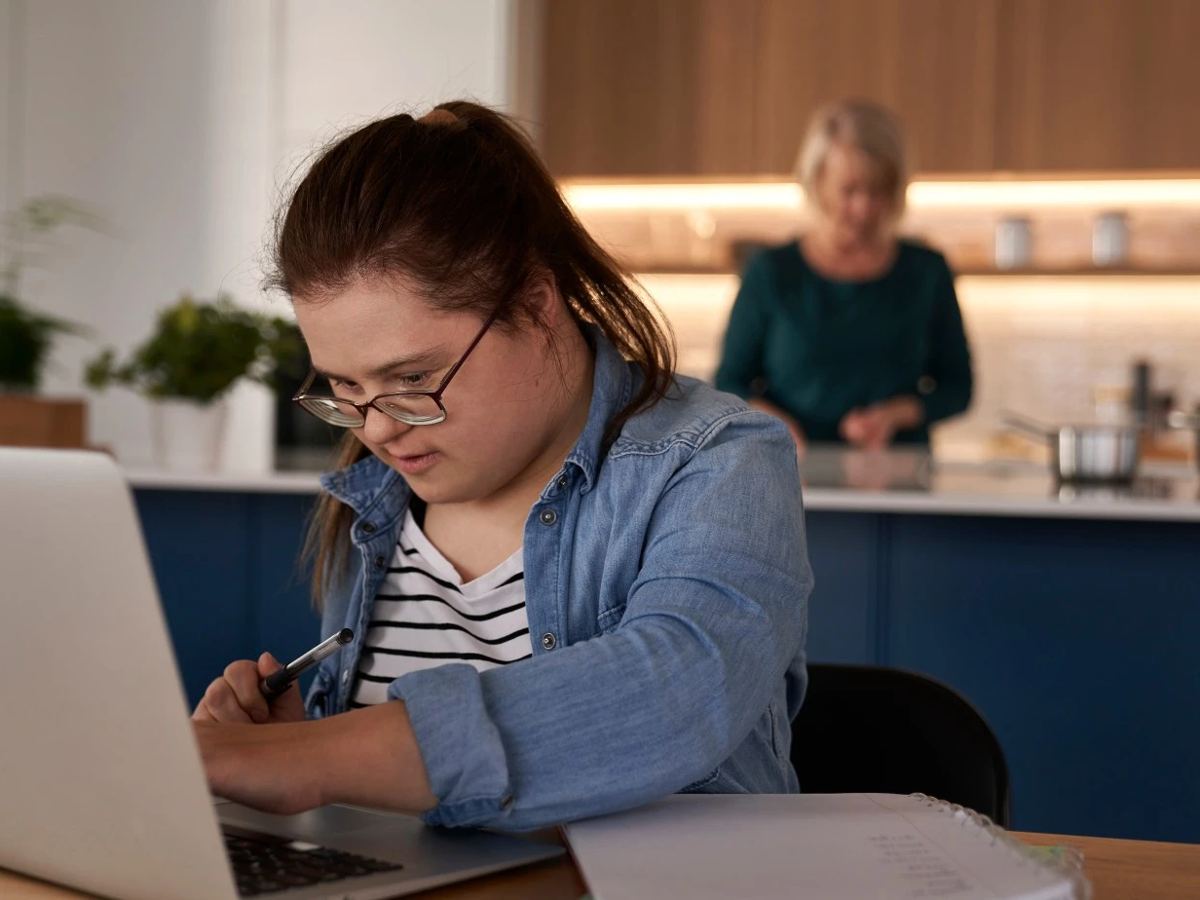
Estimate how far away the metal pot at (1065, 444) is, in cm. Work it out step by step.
Endpoints: (1002, 420), (1138, 435)
Real size: about 23.9 cm
Apparent size = sqrt((1138 - 1002)^2 + (435 - 420)^2) = 137 px
Focal length: about 1460 px
Depth = focal length * real size / apparent size = 1460 * 23.9 / 137 = 254.7 cm
